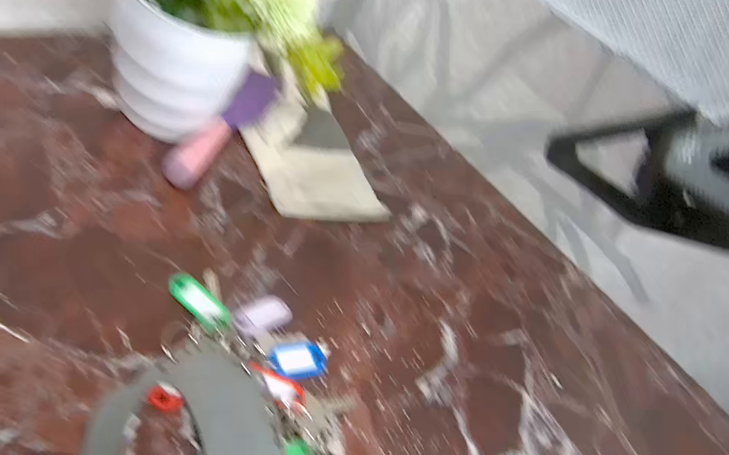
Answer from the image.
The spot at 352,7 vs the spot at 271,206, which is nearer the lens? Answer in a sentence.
The spot at 271,206 sits closer.
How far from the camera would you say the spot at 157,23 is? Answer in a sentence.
It's 0.356 metres away.
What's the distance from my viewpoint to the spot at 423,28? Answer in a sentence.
It's roughly 0.791 metres from the lens.
